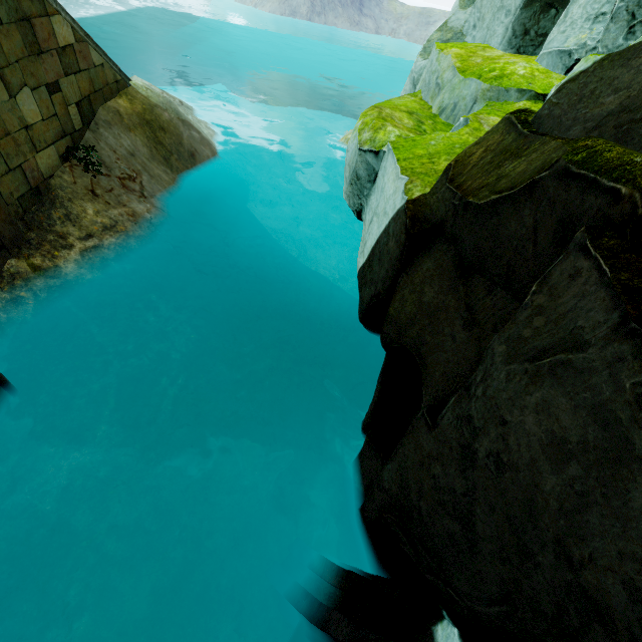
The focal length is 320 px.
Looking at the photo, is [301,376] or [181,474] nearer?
[181,474]

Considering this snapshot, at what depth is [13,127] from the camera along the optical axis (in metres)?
4.65

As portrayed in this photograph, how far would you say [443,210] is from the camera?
2.97 m

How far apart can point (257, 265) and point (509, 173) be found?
523cm

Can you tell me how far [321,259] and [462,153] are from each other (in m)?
4.58

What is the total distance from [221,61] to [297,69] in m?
7.34

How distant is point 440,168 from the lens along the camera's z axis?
3.70m

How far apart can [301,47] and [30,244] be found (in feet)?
122

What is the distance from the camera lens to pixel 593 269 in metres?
1.39

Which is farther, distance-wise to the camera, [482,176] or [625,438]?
[482,176]

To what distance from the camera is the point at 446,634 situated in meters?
2.11

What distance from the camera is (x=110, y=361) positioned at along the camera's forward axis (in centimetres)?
467

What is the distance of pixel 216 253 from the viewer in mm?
6605

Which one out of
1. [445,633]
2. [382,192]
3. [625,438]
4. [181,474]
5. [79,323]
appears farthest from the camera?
[79,323]

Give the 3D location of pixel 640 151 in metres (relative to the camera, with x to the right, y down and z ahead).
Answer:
(1.65, -0.87, 1.66)

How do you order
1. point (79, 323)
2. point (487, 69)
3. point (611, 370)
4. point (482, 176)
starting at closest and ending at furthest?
point (611, 370) → point (482, 176) → point (79, 323) → point (487, 69)

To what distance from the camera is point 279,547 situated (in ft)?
12.0

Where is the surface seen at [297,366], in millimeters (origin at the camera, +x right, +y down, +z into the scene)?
(-392, 759, 5336)

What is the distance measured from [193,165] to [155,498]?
7504 mm

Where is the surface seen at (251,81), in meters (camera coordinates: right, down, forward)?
(-6.85, -23.52, 31.56)

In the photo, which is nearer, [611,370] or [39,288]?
[611,370]

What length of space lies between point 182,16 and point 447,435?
218ft

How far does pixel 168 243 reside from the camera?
6316mm
